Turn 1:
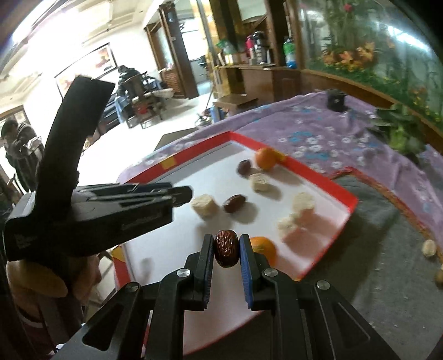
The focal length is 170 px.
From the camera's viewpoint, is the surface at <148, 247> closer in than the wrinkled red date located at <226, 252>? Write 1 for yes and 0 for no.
0
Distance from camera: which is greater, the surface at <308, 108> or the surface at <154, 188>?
surface at <308, 108>
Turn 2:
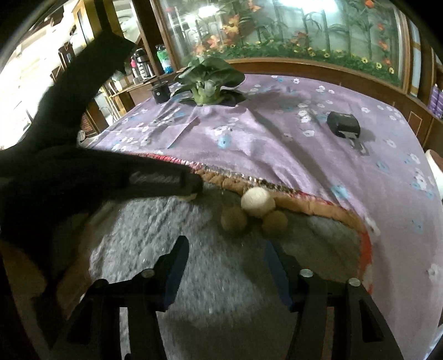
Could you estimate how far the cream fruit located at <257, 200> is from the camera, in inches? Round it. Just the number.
6
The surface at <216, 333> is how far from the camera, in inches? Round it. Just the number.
4
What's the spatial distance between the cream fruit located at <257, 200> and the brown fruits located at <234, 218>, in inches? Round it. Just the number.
1
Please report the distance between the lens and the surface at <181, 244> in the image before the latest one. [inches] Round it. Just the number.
7
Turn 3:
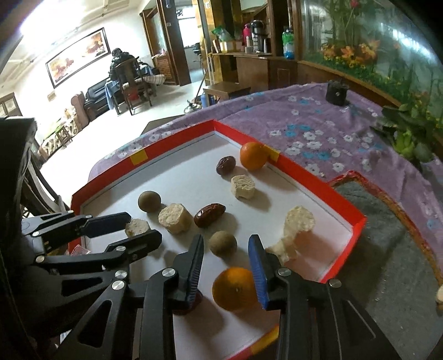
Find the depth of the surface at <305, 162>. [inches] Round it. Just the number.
9
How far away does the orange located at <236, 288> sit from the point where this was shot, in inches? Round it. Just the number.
4
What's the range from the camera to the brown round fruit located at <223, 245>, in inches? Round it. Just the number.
5
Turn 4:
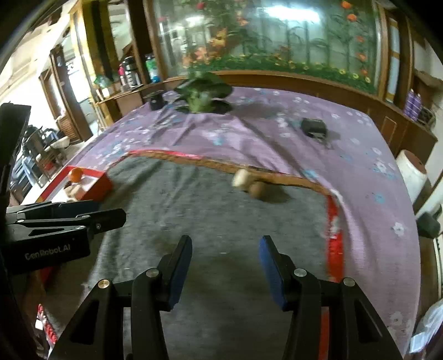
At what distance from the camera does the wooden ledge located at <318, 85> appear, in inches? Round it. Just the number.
34
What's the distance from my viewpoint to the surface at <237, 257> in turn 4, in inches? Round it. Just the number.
6
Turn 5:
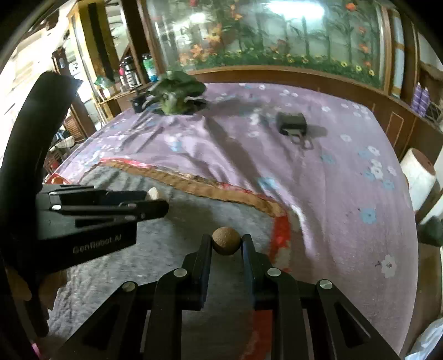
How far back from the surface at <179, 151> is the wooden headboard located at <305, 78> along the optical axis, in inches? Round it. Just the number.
22
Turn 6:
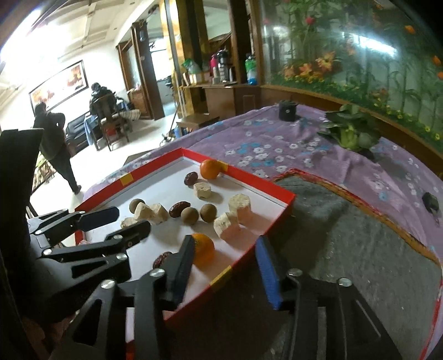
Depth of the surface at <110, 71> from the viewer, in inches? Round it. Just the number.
109
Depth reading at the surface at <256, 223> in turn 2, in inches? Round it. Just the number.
6
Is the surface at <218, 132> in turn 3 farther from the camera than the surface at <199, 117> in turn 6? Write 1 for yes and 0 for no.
0
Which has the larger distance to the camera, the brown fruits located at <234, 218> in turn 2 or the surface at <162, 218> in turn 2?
surface at <162, 218> in turn 2
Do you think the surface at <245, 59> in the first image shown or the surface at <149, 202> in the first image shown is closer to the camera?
surface at <149, 202> in the first image shown
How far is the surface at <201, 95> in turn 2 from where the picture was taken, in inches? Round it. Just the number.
12
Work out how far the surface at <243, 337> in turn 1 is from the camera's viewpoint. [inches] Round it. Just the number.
5
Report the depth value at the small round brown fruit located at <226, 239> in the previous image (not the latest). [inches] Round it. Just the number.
4
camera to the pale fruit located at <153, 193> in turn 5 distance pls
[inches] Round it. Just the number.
7
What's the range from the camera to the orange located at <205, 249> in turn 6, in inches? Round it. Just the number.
6
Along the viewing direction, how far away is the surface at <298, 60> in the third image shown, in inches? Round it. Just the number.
37
